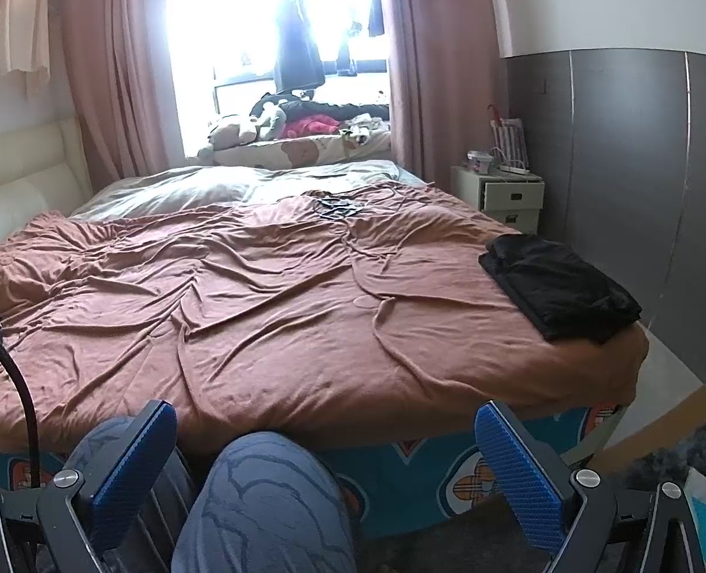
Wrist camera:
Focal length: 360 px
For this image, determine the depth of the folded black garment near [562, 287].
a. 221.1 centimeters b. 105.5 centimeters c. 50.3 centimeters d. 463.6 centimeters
c. 50.3 centimeters
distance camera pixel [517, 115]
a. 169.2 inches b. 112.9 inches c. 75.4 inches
c. 75.4 inches
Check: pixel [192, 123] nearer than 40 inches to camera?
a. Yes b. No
b. No
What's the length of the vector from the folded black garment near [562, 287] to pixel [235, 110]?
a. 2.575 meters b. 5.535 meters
a. 2.575 meters
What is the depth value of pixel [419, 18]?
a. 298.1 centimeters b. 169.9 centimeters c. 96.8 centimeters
b. 169.9 centimeters
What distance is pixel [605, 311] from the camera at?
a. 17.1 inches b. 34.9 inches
a. 17.1 inches
